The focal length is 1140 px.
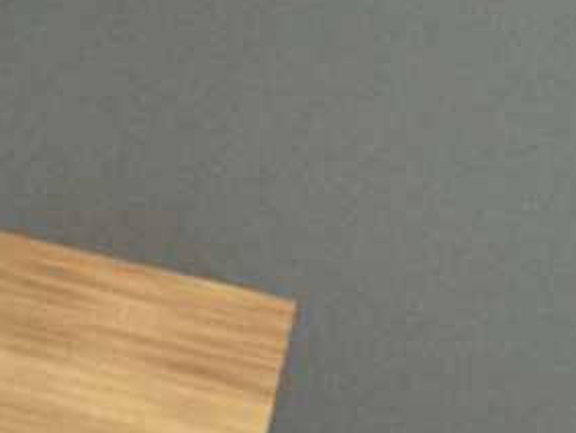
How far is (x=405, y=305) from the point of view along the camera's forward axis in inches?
5.68

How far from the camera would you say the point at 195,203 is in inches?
5.59

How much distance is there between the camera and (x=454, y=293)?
0.145 meters

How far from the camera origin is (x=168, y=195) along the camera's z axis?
142 millimetres
